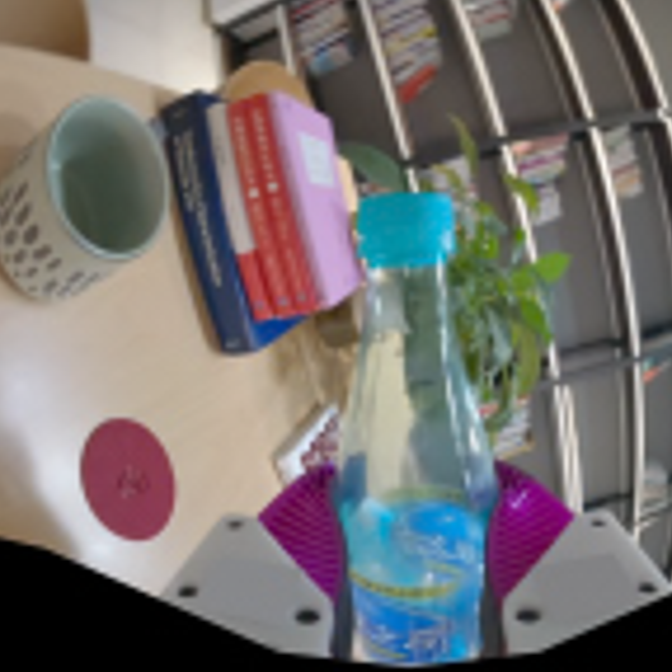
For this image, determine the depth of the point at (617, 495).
199.3 cm.

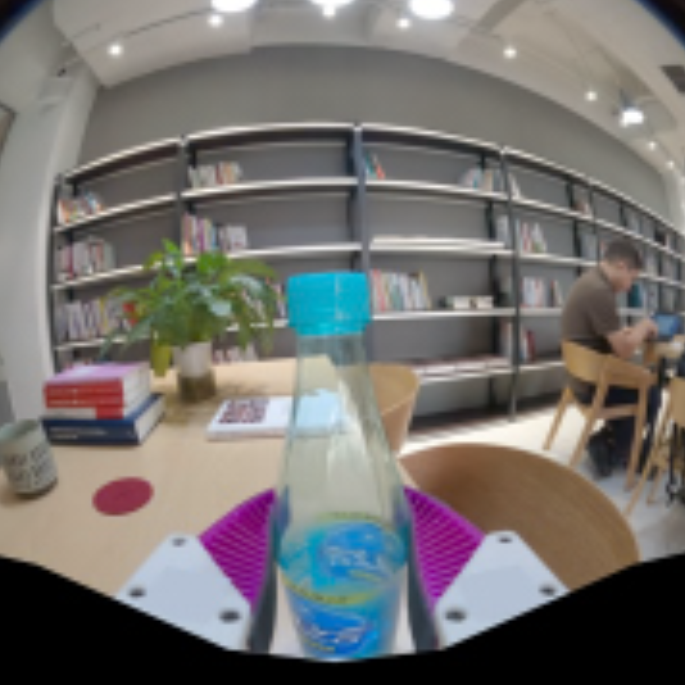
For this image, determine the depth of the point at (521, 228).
217.6 cm.

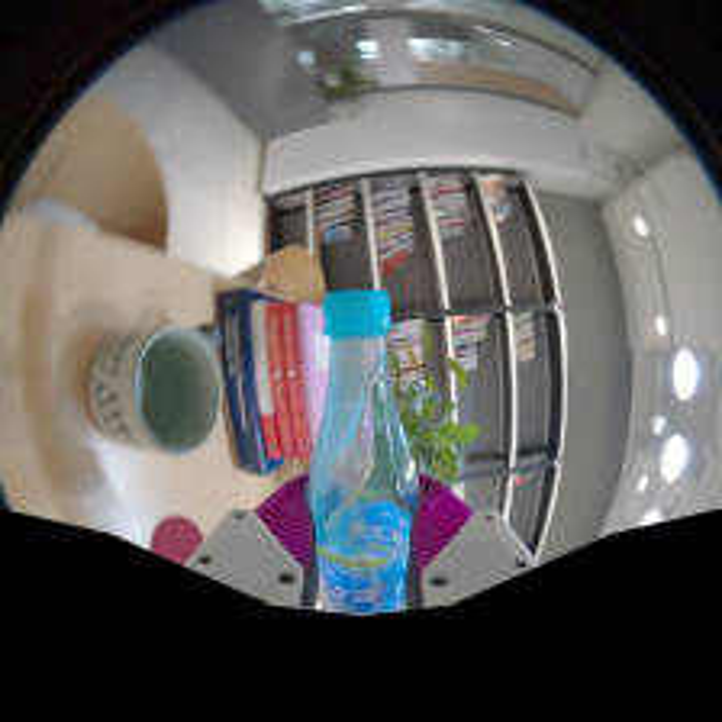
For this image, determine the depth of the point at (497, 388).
189.6 cm.

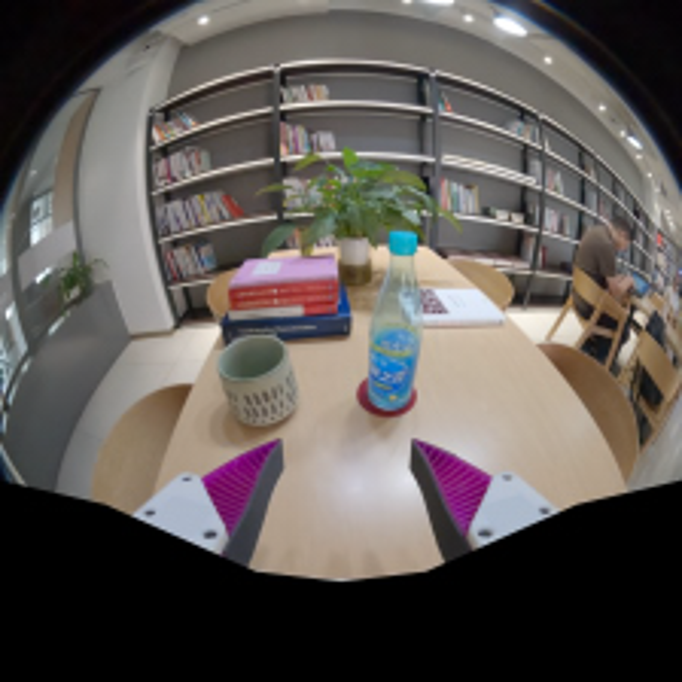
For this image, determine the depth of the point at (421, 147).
159.9 cm.

